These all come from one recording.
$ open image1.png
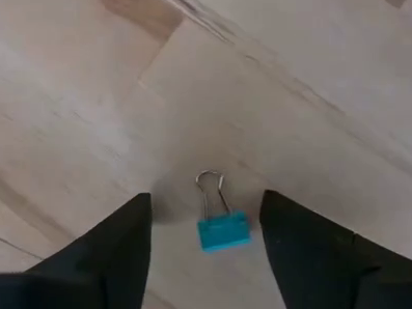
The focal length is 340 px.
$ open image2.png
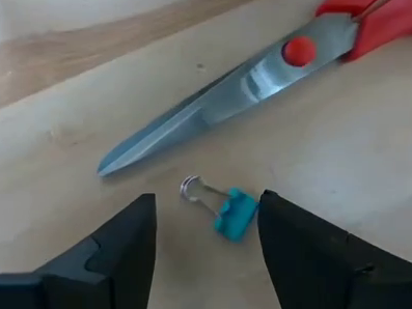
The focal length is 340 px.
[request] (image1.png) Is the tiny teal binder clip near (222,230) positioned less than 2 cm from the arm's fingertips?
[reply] yes
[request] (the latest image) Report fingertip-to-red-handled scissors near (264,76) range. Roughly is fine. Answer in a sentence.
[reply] It's 5 cm.
